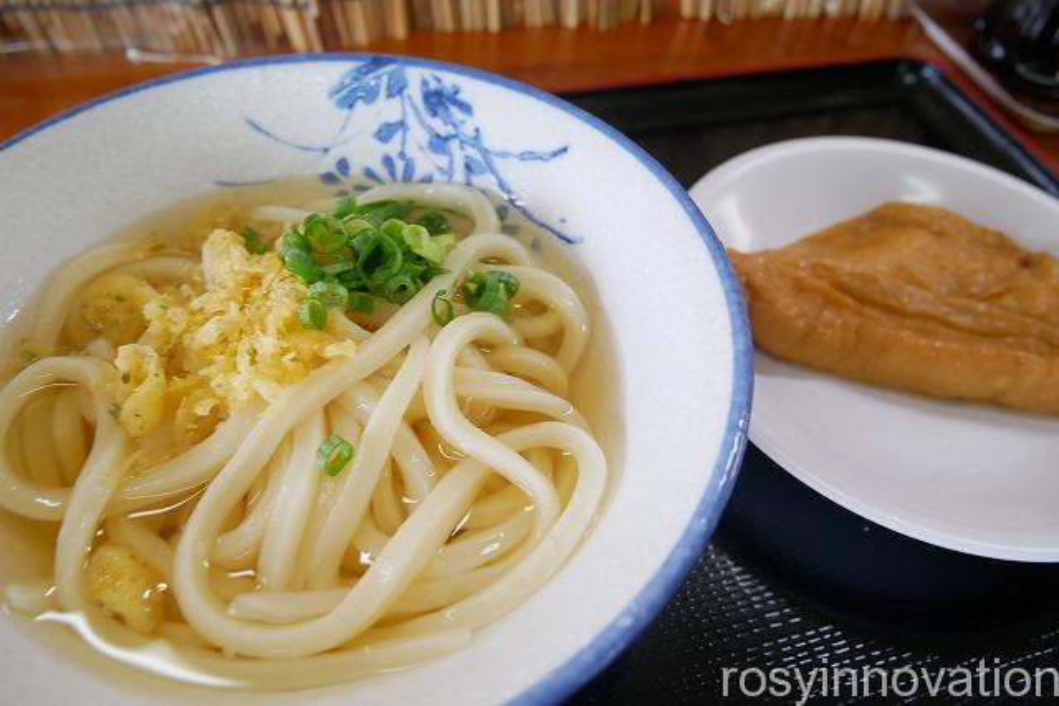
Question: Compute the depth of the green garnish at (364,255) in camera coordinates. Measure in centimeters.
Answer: 28 centimeters

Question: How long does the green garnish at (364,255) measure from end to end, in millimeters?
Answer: 44 millimeters

